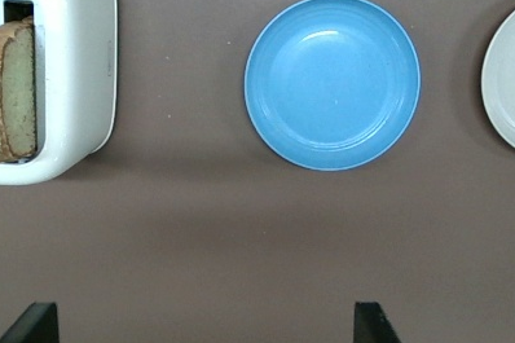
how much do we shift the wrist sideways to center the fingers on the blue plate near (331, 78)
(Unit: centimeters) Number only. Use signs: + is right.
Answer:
11.6
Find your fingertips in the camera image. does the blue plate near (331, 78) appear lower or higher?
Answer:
higher
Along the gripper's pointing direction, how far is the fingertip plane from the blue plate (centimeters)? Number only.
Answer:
42.5
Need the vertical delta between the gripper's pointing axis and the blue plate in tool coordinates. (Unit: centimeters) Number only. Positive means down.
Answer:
-7.7
